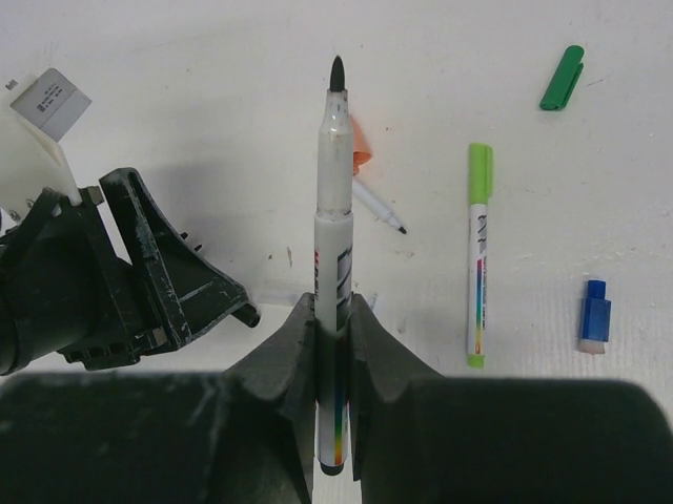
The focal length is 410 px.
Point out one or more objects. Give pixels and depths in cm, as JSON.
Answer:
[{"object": "blue cap", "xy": [594, 315], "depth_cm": 21.8}, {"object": "dark green cap", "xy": [562, 92], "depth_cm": 25.1}, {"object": "white pen", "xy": [334, 210], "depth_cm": 9.8}, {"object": "light green pen", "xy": [478, 252], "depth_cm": 24.9}]

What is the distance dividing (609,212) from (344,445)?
206 millimetres

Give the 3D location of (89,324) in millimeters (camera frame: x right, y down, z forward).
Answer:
(-124, 35, 202)

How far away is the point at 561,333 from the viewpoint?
232 mm

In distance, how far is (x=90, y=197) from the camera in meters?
0.201

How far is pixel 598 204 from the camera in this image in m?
0.239

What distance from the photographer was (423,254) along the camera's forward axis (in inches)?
10.62

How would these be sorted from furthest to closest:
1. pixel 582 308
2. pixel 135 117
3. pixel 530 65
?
pixel 135 117 → pixel 530 65 → pixel 582 308

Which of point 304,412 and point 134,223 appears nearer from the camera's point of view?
point 304,412

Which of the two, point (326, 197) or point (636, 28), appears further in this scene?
point (636, 28)

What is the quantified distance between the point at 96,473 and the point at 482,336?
236mm

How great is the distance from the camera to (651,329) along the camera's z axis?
21.8cm

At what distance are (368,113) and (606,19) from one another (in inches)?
6.35

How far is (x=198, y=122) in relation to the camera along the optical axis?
0.364 meters

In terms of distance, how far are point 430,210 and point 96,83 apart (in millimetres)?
384

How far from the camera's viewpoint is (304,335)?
0.101 meters

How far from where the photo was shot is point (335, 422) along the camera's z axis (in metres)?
0.127

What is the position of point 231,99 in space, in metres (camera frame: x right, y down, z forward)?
(-0.093, -0.136, 0.355)
